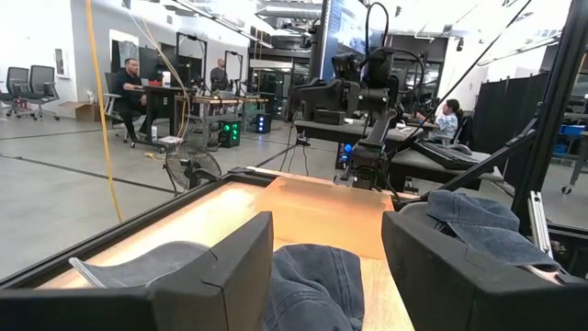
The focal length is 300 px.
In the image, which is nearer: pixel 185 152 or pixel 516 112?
pixel 185 152

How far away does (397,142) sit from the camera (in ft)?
3.842

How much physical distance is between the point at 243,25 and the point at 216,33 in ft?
1.801

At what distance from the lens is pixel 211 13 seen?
5.586 meters

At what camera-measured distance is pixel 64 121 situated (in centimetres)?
548.9

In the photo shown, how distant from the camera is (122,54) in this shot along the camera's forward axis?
506.1cm

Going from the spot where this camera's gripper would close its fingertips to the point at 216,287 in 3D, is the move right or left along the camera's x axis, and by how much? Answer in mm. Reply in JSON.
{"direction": "left", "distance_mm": 26}

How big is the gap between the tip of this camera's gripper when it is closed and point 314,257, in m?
0.302

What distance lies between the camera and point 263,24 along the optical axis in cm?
587.8

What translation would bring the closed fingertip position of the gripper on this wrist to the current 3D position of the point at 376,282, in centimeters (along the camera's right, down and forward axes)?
(10.9, 15.1, 33.1)

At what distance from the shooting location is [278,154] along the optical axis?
494.3 centimetres

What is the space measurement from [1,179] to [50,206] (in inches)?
35.72

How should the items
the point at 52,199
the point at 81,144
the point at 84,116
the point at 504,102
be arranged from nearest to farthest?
the point at 52,199, the point at 81,144, the point at 504,102, the point at 84,116

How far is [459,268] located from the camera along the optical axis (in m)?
0.064

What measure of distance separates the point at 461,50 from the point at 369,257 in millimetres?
5868

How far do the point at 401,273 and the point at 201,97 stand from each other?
492.2cm

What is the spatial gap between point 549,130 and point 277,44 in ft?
19.449

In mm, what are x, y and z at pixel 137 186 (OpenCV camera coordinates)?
(-1614, 179, 3005)

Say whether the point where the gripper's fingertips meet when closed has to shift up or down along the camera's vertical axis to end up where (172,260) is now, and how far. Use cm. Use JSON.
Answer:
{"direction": "down", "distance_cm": 11.0}

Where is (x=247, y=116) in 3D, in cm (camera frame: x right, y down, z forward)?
(-99.4, -106.8, 609.1)

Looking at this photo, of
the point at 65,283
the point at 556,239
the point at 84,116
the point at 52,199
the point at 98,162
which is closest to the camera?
the point at 65,283

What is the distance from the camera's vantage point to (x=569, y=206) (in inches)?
141.63

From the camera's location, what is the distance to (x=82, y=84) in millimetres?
5691

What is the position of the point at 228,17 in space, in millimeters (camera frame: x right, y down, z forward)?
(-1314, -2913, 5722)

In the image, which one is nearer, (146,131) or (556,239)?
(556,239)

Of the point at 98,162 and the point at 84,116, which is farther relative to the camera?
the point at 84,116

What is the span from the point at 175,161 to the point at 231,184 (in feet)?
6.921
